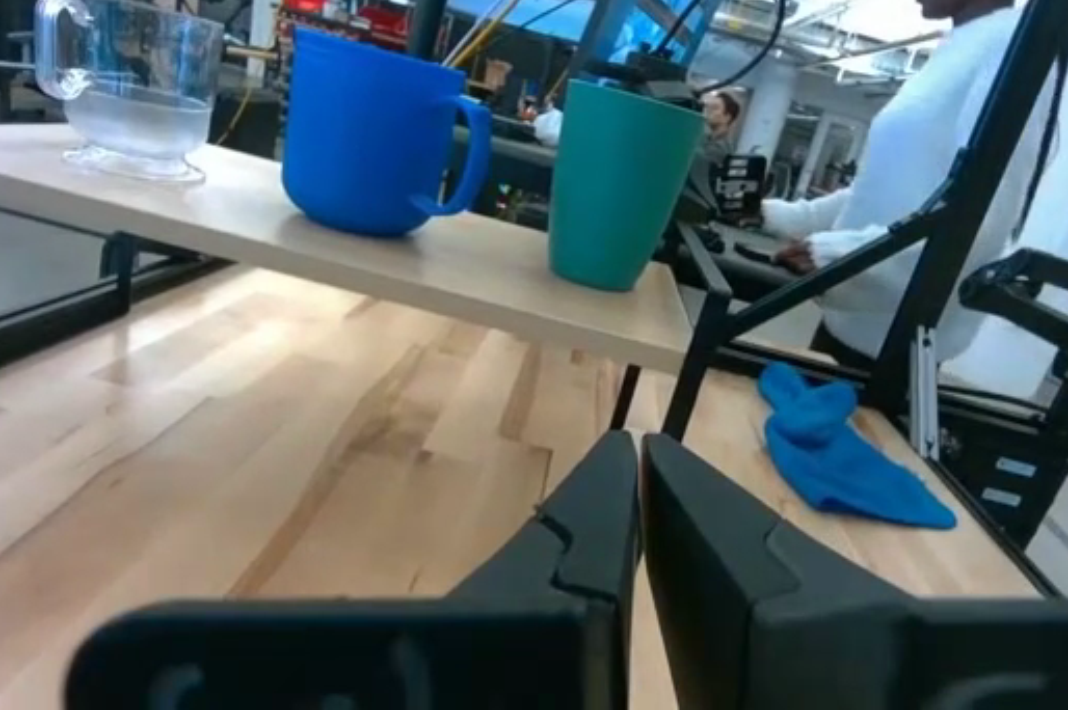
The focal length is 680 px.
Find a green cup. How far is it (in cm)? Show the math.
Location: (628, 140)
Opposite edges: (553, 173), (672, 207)
Size in the image = √((672 − 553)² + (207 − 173)²) = 124 px
Physical size ≈ 6.9 cm
Depth = focal length × physical size / size in the image = 680 × 6.9 / 124 = 37.8 cm
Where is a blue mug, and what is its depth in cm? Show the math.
Location: (375, 98)
Opposite edges: (377, 236), (396, 54)
Size in the image = √((396 − 377)² + (236 − 54)²) = 183 px
Physical size ≈ 9.5 cm
Depth = focal length × physical size / size in the image = 680 × 9.5 / 183 = 35.3 cm
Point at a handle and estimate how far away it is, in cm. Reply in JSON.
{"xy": [61, 79], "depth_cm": 32.4}
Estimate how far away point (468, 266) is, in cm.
35.9
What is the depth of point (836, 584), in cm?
6.0
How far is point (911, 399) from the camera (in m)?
0.93
